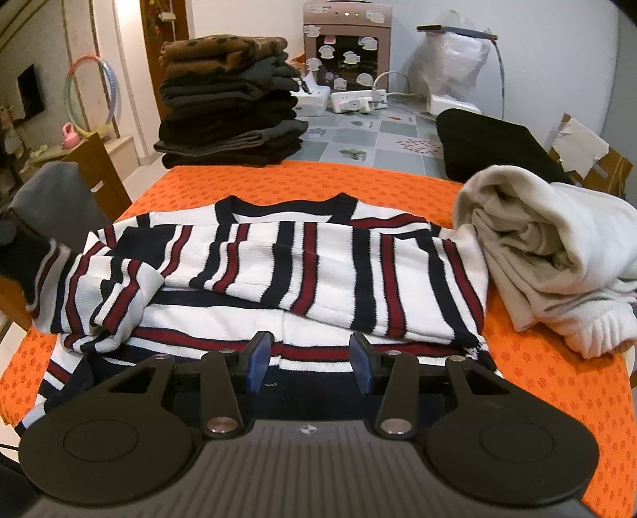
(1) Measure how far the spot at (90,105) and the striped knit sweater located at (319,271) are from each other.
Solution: 321.7 cm
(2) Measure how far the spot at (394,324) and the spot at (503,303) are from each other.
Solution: 13.9 cm
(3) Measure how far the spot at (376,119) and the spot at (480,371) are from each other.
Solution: 77.7 cm
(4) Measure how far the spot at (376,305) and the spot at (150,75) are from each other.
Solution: 303.9 cm
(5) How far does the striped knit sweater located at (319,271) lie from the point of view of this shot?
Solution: 30.0 cm
